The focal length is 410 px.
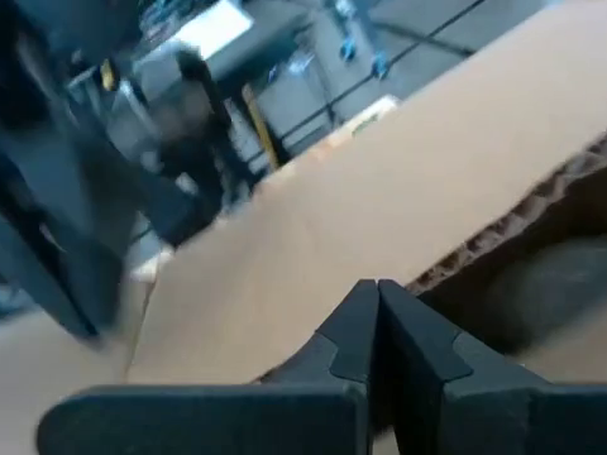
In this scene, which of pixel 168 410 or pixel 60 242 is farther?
pixel 60 242

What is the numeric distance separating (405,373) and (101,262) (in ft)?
0.432

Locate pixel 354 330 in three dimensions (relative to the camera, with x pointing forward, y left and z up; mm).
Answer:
(73, -9, -18)

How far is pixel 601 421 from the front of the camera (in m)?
0.032

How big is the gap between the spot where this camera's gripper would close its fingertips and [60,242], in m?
0.129

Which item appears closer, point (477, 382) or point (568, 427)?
point (568, 427)

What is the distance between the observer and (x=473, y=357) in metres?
0.063

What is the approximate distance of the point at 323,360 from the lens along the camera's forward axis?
62 millimetres

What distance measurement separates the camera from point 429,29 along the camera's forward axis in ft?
8.234

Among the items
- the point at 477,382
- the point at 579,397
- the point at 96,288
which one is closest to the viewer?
the point at 579,397

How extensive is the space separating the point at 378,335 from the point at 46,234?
14.8 centimetres

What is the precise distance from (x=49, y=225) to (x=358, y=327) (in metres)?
0.144

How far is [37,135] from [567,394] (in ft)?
0.629

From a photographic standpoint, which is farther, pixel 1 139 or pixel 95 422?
pixel 1 139

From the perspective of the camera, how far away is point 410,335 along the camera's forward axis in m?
0.072

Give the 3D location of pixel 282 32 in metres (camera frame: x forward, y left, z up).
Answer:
(0.892, 0.043, 0.422)

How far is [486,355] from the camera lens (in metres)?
0.063

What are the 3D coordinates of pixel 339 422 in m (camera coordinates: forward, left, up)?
(0.034, -0.003, -0.016)

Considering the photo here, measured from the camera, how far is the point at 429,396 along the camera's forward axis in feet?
0.205

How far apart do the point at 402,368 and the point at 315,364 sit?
2.4 cm

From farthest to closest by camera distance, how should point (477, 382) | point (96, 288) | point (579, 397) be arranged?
point (96, 288) → point (477, 382) → point (579, 397)

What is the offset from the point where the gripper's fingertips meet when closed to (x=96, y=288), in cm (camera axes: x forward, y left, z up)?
(5.3, 9.8, -0.4)

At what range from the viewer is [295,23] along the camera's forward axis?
89.0cm

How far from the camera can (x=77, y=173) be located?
0.546ft

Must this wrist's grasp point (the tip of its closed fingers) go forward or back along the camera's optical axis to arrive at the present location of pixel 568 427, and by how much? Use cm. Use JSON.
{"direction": "back", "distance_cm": 7.5}

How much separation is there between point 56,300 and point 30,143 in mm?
62
